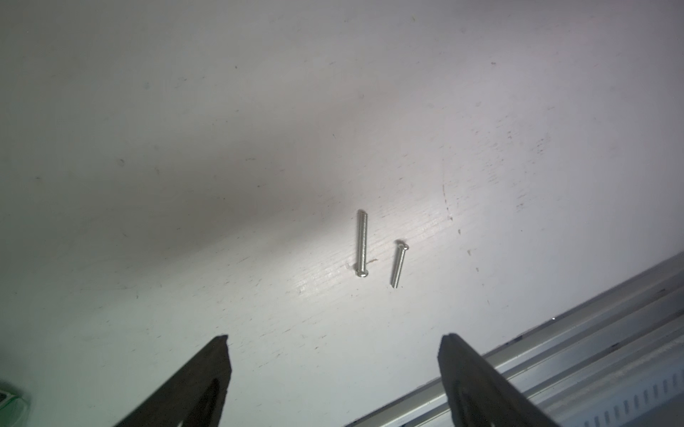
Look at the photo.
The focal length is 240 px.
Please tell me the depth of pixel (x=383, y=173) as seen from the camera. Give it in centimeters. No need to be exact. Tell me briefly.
The camera sees pixel (x=383, y=173) at a depth of 17 cm.
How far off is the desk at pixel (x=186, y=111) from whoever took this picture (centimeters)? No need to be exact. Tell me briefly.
From where the picture was taken, the desk at pixel (x=186, y=111) is about 14 cm away.
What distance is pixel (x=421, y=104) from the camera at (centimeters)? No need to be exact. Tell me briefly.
From the viewpoint of this photo, pixel (x=421, y=104) is 16 cm away.
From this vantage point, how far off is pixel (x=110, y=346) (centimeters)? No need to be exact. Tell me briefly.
Pixel (x=110, y=346) sits 16 cm from the camera.
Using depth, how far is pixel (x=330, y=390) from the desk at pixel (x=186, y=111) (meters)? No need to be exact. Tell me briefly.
From pixel (x=330, y=390) to the desk at pixel (x=186, y=111) it is 0.22 m.
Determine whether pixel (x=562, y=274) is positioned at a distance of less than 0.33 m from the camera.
Yep
